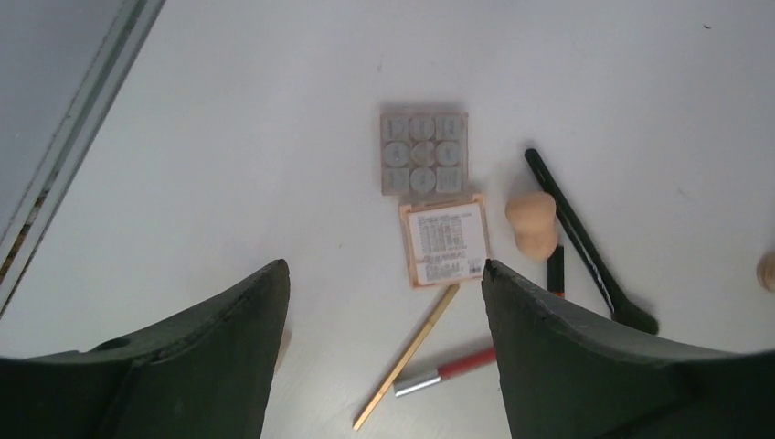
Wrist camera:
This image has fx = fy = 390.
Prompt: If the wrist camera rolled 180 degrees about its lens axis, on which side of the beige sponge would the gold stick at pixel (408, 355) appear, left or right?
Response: right

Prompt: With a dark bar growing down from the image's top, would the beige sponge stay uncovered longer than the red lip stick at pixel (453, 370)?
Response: no

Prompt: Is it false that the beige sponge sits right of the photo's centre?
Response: no

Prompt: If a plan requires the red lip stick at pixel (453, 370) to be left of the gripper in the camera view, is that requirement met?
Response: no

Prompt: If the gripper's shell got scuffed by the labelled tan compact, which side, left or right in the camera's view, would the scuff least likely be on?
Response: left

